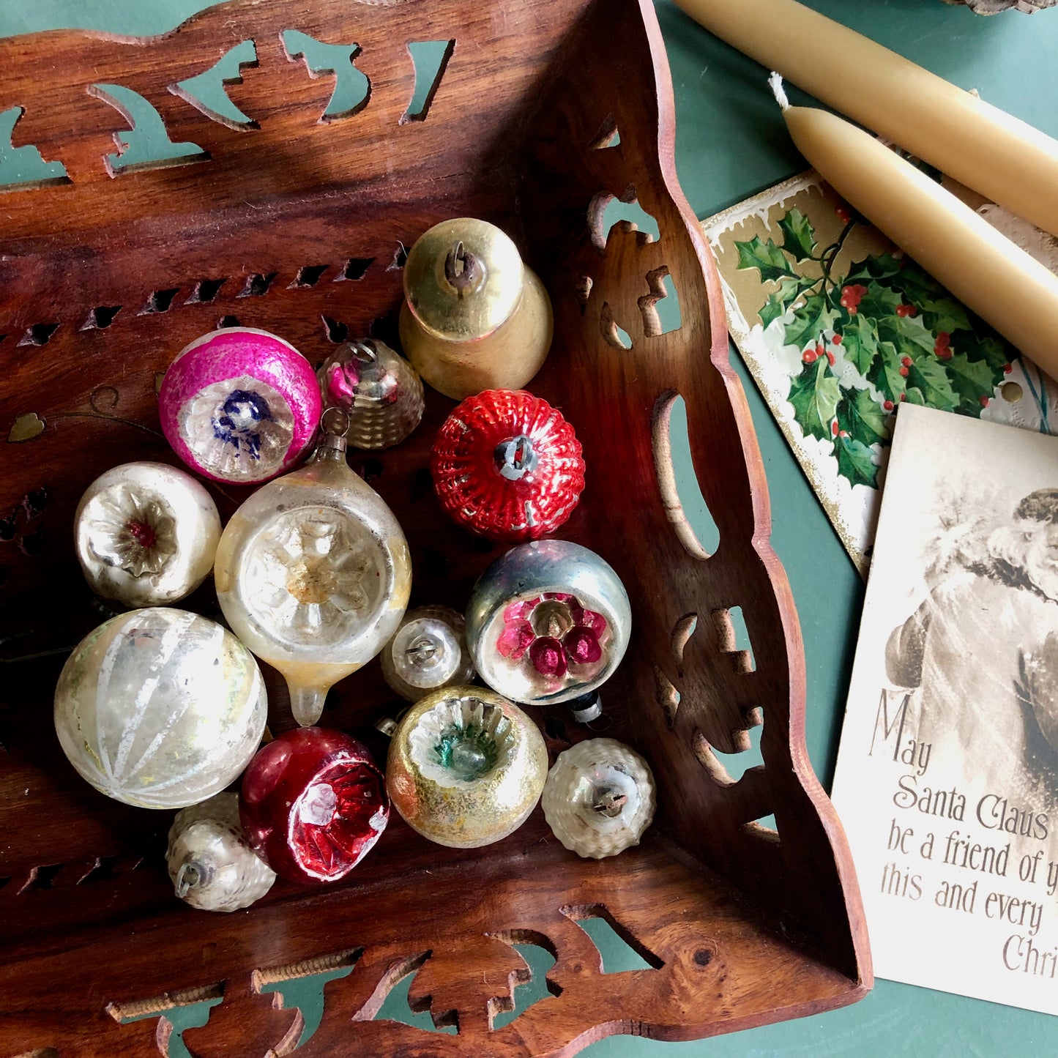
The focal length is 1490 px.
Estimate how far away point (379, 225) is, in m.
0.41
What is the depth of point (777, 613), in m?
0.33
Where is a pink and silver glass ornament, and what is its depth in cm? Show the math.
Location: (240, 405)
Endpoints: (158, 401), (321, 408)
Span in the image = √((321 − 158)² + (408 − 401)²) = 163 px
True span ≈ 4.0 cm
Depth = focal length × true span / span in the image = 1490 × 4.0 / 163 = 36.6 cm
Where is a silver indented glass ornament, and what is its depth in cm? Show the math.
Location: (315, 573)
Endpoints: (302, 723), (328, 408)
Span in the image = √((328 − 302)² + (723 − 408)²) = 316 px
True span ≈ 7.6 cm
Depth = focal length × true span / span in the image = 1490 × 7.6 / 316 = 35.8 cm
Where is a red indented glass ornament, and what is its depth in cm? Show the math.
Location: (508, 466)
Endpoints: (457, 408), (560, 525)
Span in the image = √((560 − 457)² + (525 − 408)²) = 156 px
True span ≈ 3.9 cm
Depth = focal length × true span / span in the image = 1490 × 3.9 / 156 = 37.2 cm
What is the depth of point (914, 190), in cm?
43.8
